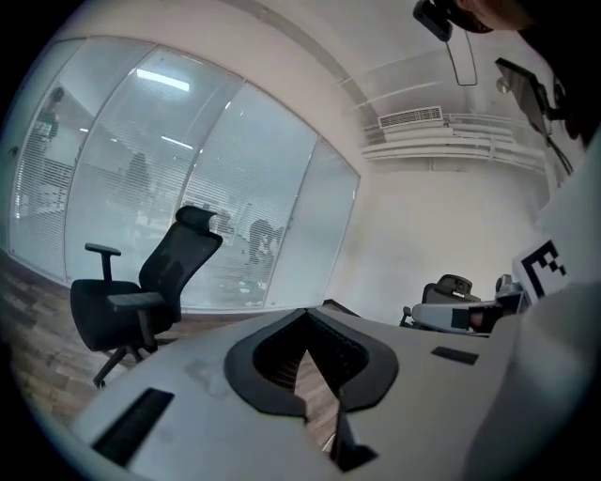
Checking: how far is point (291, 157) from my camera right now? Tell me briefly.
Looks like 1.42 m.
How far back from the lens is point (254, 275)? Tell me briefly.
Approximately 1.45 m.
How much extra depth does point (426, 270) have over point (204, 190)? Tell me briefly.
Close to 0.50 m.
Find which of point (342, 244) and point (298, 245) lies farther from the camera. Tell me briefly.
My answer is point (342, 244).
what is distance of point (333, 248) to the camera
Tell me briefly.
Depth: 2.17 m.
